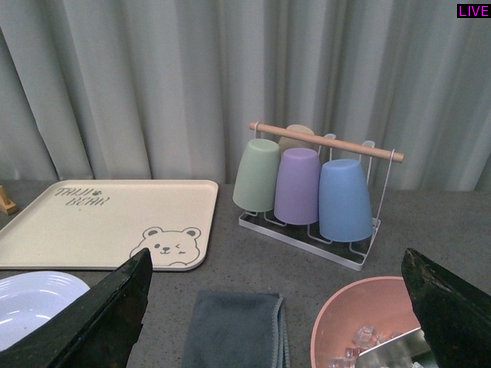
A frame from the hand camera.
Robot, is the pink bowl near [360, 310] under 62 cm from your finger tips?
yes
